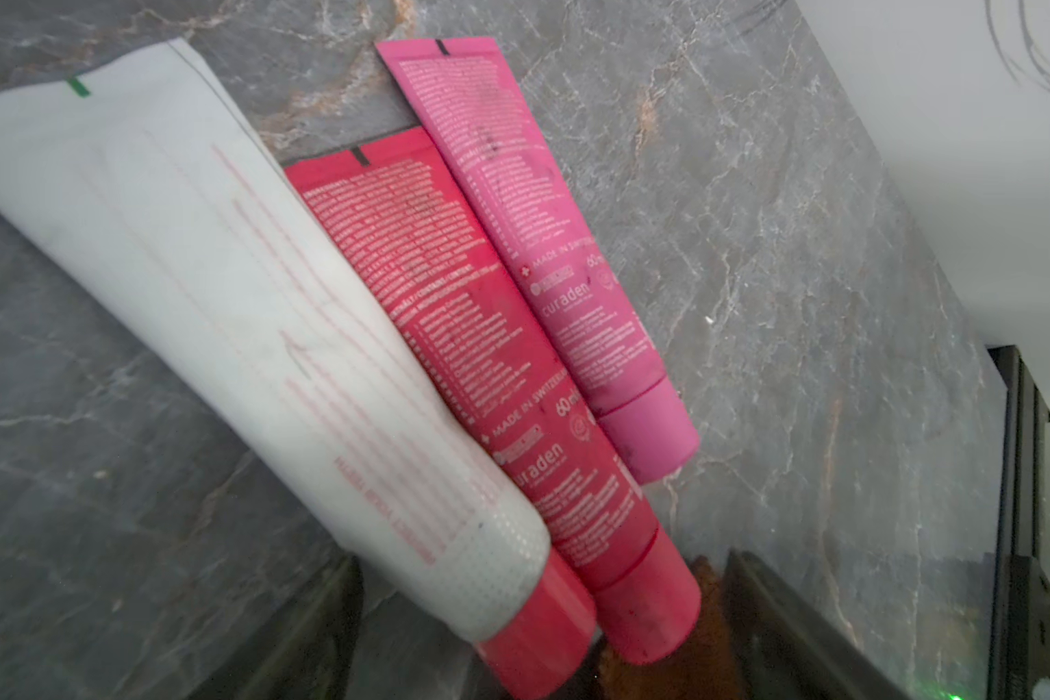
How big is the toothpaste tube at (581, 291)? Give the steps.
Physical size ≈ 15.1 cm
Edges: (432, 40), (683, 464)
Apparent size = sqrt((683 - 432)^2 + (464 - 40)^2) = 493 px
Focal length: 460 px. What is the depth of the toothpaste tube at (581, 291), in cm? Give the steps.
Depth = focal length * physical size / apparent size = 460 * 15.1 / 493 = 14.1 cm
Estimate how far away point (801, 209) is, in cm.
27.2
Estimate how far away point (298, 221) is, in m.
0.109
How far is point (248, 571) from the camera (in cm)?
9.8
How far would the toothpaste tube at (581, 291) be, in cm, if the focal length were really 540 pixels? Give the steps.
Depth = focal length * physical size / apparent size = 540 * 15.1 / 493 = 16.5 cm
